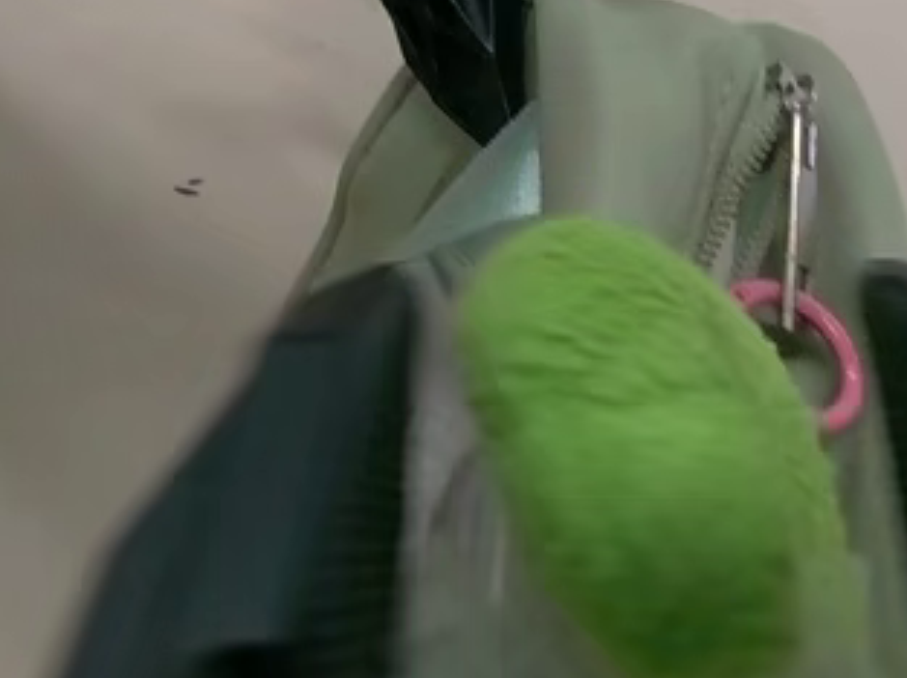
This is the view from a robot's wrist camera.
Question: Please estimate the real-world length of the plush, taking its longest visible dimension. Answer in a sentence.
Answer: The real-world length of the plush comes to approximately 4.0 cm.

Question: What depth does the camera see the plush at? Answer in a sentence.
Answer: The camera is separated from the plush by 8.2 cm.

